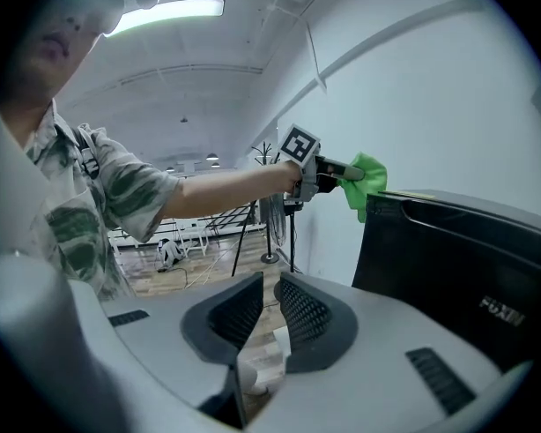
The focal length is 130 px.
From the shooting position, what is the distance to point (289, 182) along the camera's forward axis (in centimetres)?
29.5

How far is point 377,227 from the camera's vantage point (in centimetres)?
15.6

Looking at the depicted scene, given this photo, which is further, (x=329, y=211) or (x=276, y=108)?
(x=276, y=108)

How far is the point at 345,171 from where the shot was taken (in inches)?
9.69

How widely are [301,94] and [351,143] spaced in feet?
2.691

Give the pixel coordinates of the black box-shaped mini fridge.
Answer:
(447, 253)

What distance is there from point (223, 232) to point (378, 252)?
3062 mm

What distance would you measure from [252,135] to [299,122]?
179.9 centimetres

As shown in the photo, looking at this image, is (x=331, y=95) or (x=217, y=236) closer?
(x=331, y=95)

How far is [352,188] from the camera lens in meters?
0.265

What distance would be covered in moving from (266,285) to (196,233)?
1644mm

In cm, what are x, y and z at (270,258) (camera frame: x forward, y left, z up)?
(206.0, -0.6, -67.1)

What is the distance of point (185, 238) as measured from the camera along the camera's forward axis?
242.3 cm

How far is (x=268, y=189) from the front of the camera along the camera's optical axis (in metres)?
0.301

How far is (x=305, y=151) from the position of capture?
0.776 ft

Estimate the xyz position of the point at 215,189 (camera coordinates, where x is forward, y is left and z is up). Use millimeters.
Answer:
(277, 121, 59)

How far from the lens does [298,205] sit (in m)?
1.080

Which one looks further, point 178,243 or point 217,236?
point 217,236
